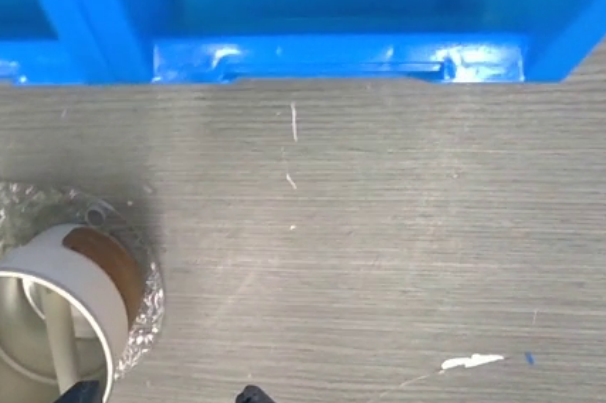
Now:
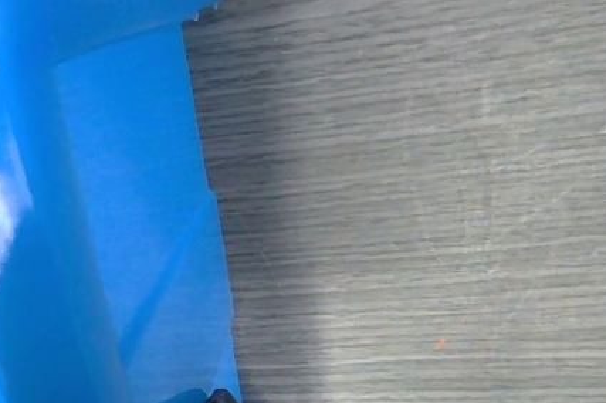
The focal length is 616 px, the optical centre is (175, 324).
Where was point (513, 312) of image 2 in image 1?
out of view
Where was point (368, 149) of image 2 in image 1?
out of view
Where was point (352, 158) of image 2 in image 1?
out of view
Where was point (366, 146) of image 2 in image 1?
out of view
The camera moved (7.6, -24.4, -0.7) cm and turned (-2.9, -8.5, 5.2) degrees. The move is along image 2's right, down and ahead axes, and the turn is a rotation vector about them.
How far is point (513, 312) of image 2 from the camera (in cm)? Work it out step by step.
Match in image 1: out of view, so can't triangulate
Depth ≈ 16.0 cm
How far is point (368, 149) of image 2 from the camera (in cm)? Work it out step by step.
Match in image 1: out of view, so can't triangulate
Depth ≈ 14.9 cm
